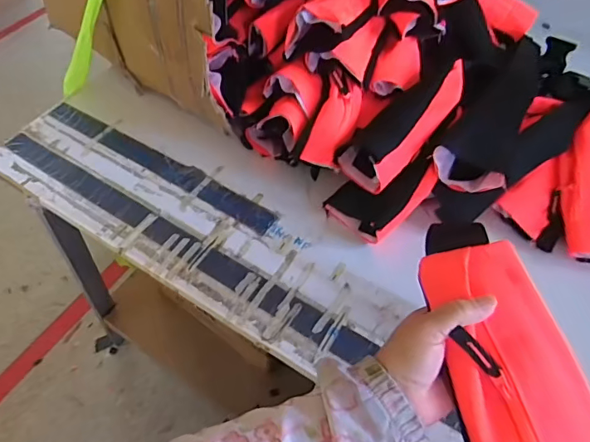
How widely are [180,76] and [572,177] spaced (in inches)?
21.59

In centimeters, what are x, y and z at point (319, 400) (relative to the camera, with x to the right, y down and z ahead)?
(1.7, 13.5, 36.8)

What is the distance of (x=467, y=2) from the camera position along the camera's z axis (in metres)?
0.812

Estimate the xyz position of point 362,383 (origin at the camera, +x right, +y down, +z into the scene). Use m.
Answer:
(0.049, 0.123, 0.374)

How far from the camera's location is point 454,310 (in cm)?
38.1

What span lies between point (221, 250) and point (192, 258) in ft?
0.133

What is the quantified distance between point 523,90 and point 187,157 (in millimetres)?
491

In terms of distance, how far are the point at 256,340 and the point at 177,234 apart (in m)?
0.183

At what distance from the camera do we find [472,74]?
712mm

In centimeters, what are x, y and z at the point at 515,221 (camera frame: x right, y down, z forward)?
(28.8, -0.1, 67.5)

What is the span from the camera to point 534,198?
683 mm

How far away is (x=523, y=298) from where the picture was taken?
15.71 inches

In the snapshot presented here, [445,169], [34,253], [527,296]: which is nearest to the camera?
[527,296]

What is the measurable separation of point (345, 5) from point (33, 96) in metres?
1.661

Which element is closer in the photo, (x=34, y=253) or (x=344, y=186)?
(x=344, y=186)

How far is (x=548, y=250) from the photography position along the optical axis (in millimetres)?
664

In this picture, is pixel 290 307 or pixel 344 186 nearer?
pixel 290 307

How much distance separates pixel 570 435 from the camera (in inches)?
14.62

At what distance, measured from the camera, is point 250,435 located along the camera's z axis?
0.352m

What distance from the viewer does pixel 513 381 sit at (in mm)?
379

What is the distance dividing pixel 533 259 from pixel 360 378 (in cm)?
39.2

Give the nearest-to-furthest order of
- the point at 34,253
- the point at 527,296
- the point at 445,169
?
the point at 527,296 < the point at 445,169 < the point at 34,253
